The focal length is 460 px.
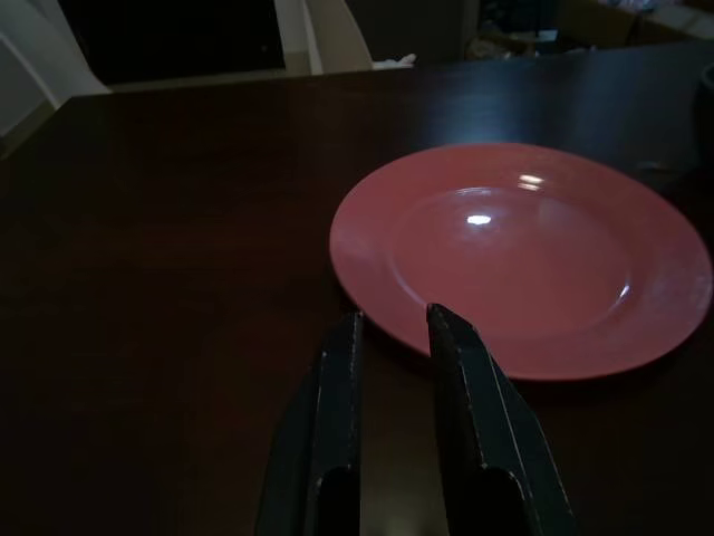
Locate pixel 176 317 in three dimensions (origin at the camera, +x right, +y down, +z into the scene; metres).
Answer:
(-0.099, 0.029, 0.244)

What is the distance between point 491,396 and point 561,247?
21.4 centimetres

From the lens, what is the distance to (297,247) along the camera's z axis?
0.281 metres

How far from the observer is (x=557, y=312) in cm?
22.4

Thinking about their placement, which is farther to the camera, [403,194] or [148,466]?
[403,194]

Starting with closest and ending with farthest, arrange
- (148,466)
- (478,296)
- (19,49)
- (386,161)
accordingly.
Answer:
(148,466)
(478,296)
(386,161)
(19,49)

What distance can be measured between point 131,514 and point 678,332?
23.8 cm

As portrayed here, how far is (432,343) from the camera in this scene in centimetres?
9.6

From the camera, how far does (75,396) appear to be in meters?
0.211

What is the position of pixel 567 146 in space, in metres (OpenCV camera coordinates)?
(0.164, -0.092, 0.352)

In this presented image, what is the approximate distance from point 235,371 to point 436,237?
0.139m

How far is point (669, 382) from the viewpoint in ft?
0.627

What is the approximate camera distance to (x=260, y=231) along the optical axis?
29.7 centimetres

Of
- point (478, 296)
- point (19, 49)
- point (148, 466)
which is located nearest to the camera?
point (148, 466)

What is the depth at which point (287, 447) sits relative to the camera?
0.226 feet

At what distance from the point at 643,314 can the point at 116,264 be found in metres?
0.300

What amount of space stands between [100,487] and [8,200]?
0.292 m

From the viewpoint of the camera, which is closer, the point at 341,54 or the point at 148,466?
the point at 148,466

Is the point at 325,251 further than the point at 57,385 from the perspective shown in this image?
Yes

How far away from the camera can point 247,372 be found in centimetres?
21.3

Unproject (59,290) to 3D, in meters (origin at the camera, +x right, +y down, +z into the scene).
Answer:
(-0.180, 0.016, 0.270)

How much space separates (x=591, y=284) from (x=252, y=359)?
0.179m

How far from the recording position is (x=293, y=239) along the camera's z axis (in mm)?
287
